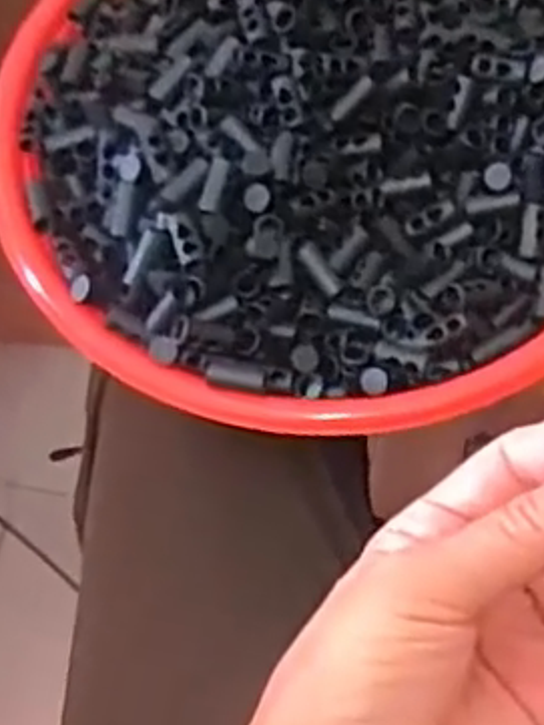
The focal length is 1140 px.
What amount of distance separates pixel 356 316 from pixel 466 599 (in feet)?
0.439

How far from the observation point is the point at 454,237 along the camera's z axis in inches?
15.16

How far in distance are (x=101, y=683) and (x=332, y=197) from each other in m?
0.202

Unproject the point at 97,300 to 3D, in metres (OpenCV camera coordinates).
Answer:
(-0.056, -0.019, 0.379)

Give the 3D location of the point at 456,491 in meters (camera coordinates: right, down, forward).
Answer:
(0.050, 0.035, 0.305)

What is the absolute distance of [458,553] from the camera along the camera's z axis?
26.6 centimetres

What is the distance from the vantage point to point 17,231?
1.316 feet

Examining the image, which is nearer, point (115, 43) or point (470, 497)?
point (470, 497)

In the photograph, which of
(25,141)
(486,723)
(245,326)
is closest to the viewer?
(486,723)

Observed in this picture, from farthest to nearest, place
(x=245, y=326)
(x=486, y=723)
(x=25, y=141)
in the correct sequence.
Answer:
1. (x=25, y=141)
2. (x=245, y=326)
3. (x=486, y=723)

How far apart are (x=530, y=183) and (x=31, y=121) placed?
0.175m

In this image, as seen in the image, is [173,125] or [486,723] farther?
[173,125]

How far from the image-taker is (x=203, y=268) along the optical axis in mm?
371

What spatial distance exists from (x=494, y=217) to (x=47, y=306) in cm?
15.1

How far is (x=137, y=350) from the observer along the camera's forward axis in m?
0.370

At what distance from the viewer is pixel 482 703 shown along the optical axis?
0.280m

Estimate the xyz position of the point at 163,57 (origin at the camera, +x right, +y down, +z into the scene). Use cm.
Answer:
(-3.6, -10.4, 40.8)

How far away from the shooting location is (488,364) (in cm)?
36.8

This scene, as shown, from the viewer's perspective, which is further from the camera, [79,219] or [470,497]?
[79,219]

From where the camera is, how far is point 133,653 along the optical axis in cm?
43.4

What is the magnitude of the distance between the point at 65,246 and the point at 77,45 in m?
0.085

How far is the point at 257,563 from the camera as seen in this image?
447mm

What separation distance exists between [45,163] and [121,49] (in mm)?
49
